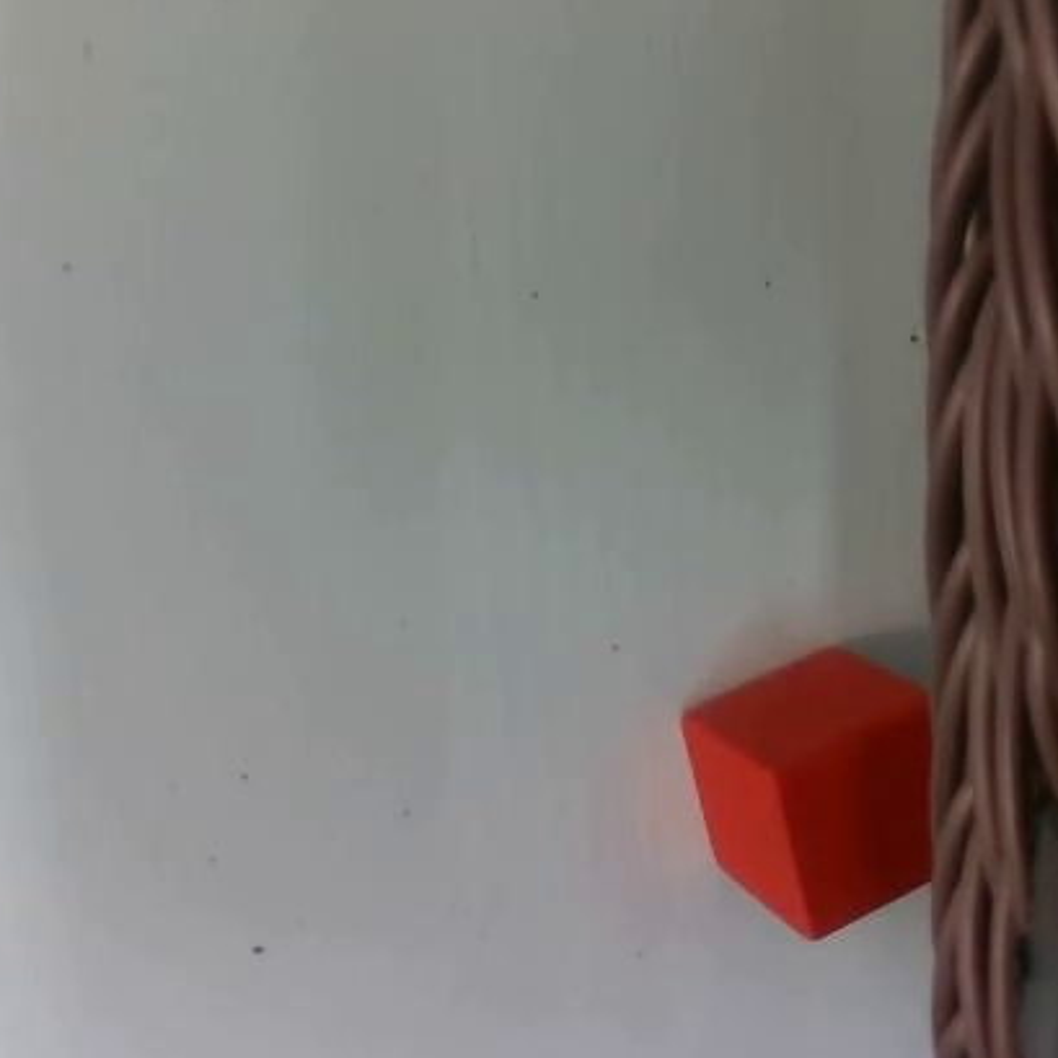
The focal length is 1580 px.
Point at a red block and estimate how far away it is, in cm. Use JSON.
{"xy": [813, 787], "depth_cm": 22.8}
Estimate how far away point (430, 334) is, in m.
0.224
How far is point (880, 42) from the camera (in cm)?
24.5
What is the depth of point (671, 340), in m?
0.239
